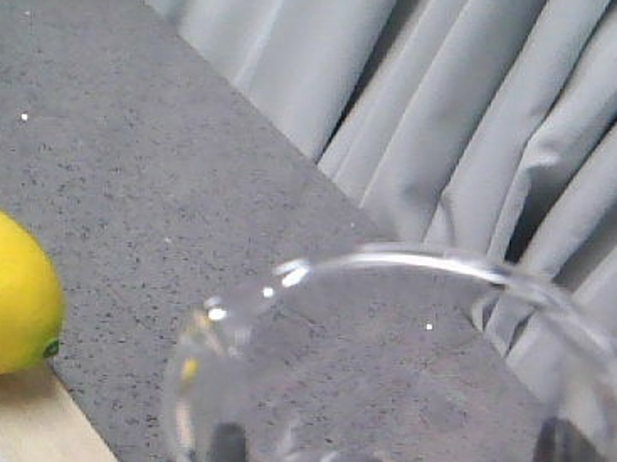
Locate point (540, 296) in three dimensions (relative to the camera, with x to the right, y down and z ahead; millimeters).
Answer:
(26, 7, 90)

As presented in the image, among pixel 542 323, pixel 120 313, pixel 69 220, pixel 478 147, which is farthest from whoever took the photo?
pixel 478 147

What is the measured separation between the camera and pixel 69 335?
42.0cm

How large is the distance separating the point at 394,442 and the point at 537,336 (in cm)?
3.0

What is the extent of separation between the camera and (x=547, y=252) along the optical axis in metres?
0.551

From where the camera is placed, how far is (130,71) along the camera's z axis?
659mm

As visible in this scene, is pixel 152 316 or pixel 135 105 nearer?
pixel 152 316

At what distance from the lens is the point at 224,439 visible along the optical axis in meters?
0.106

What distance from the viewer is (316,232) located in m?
0.601

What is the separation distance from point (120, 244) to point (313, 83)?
24.5cm

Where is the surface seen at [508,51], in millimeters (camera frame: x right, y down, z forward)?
(140, -126, 570)

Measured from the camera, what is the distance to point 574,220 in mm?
534

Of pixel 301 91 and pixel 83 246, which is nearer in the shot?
pixel 83 246

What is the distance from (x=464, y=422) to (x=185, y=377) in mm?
37

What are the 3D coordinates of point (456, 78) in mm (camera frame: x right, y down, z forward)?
(104, -108, 577)

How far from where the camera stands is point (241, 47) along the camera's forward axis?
723 mm

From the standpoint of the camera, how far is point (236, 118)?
682mm

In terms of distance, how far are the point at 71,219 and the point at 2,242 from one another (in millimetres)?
163

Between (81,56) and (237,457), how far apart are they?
22.87 inches

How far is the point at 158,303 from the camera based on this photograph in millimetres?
468

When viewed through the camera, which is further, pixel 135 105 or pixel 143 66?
pixel 143 66

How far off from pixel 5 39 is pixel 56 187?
162 millimetres

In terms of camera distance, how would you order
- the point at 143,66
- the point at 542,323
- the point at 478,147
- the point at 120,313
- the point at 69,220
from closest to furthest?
the point at 542,323
the point at 120,313
the point at 69,220
the point at 478,147
the point at 143,66
